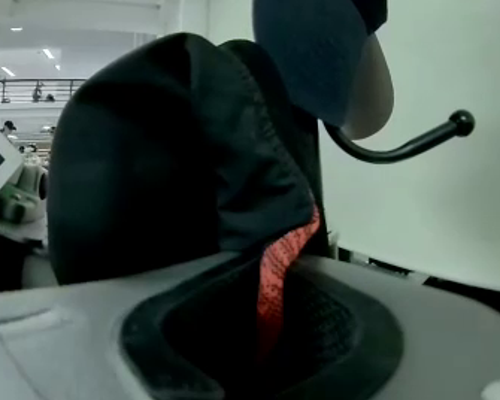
### Is it the hook seen at (415, 151) or pixel (347, 173) that's closer to the camera? Use a full sentence.
Of pixel (347, 173) and the hook seen at (415, 151), the one nearer the lens is the hook seen at (415, 151).

### How far into the scene is pixel (341, 104), counting from the camera? Tell me briefly.
Pixel (341, 104) has a depth from the camera of 13.2 cm.

### From where this photo was taken, how far away is pixel (324, 104)? Tell me briefly.
In camera coordinates, pixel (324, 104) has a depth of 12.6 cm.

